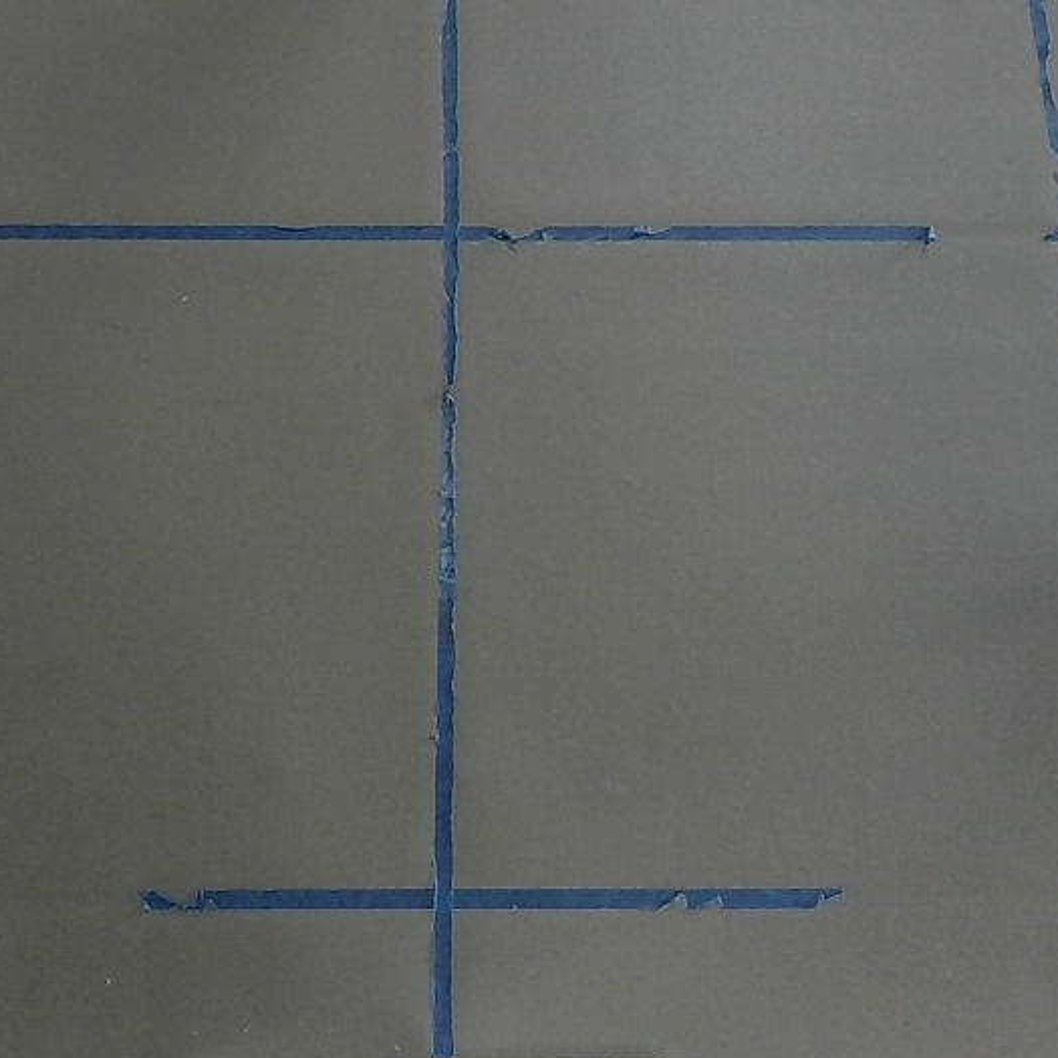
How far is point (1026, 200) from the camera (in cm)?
90.8
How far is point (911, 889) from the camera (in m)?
0.762
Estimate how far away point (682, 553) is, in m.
0.824
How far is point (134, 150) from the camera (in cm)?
92.1
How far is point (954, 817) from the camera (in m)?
0.774
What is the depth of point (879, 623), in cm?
81.5
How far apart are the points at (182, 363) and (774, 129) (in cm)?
41.6
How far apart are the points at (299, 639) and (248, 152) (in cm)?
32.8
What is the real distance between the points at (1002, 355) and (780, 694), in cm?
26.0
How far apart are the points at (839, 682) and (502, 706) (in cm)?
19.3
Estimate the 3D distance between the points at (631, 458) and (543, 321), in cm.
10.5
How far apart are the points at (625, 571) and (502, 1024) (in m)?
0.255
